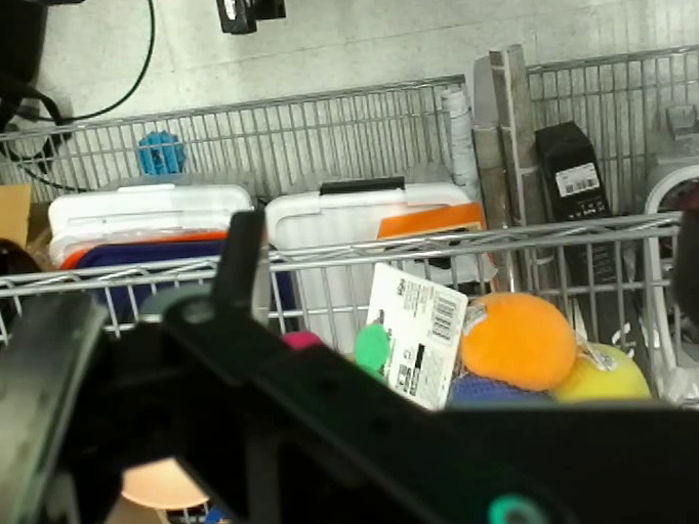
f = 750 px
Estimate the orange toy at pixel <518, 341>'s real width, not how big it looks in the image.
My estimate is 8.0cm.
